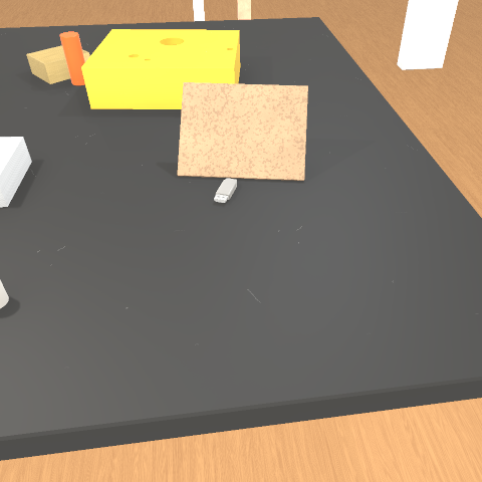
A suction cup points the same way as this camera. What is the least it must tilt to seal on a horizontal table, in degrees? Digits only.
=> 50
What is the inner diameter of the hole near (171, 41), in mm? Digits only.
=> 39
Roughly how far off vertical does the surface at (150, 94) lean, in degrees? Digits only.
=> 0
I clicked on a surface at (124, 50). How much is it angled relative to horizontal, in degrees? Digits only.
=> 0
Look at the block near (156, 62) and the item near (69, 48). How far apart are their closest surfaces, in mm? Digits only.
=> 32
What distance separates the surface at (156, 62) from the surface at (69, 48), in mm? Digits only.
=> 164
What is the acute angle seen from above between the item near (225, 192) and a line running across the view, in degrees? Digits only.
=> 73
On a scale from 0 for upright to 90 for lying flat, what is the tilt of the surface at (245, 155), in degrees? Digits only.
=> 45
